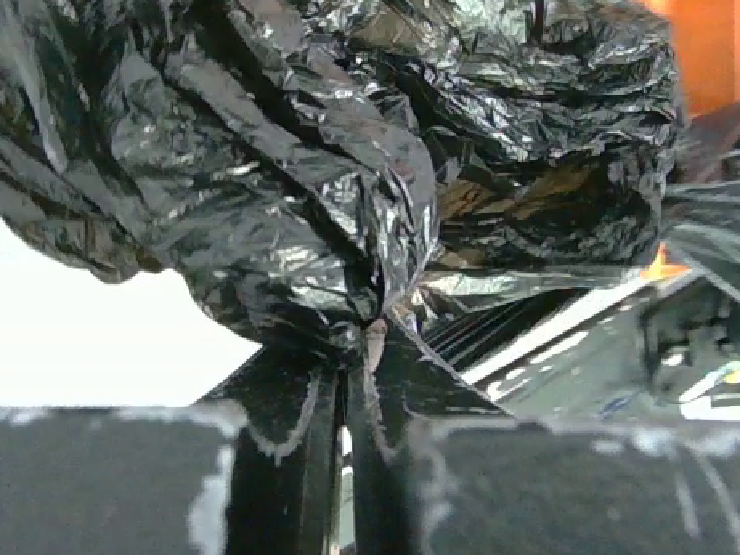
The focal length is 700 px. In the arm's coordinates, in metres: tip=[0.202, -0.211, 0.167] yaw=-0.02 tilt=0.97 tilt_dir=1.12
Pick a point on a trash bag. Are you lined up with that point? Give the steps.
Trash bag: pixel (241, 45)
Going straight down, the gripper lands at: (146, 231)
Offset right in the image ≈ -0.028 m, ignoring height (the point only appears right of the landing spot because of the viewpoint)
Offset up in the image ≈ 0.047 m
Image right, in the arm's axes = (cos(yaw), sin(yaw)) = (cos(-0.02), sin(-0.02)) = (1.000, -0.020)
Image up, in the arm's axes = (-sin(yaw), cos(yaw)) = (0.020, 1.000)
Move = offset right · image right + offset up · image up = -0.028 · (1.000, -0.020) + 0.047 · (0.020, 1.000) = (-0.027, 0.048) m
New position = tip + move = (0.202, -0.211) + (-0.027, 0.048) = (0.175, -0.163) m
Length of the move = √((-0.027)² + 0.048²) = 0.055 m
Lined up (within 0.02 m)? 0.055 ≥ 0.02, so no
